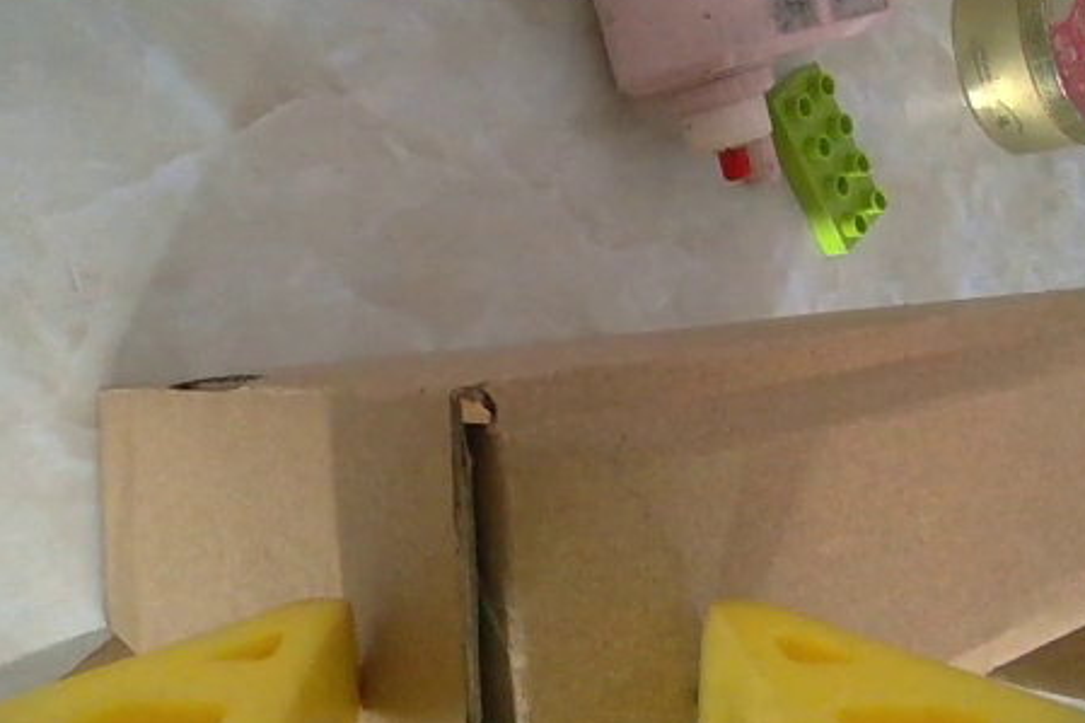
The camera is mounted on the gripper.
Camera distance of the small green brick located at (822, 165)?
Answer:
Somewhere near 33.9 cm.
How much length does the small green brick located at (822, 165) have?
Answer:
Maybe 6.2 cm.
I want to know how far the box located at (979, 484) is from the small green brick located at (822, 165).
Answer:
Roughly 23.2 cm.
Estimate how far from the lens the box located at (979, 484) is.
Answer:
Its depth is about 12.4 cm.
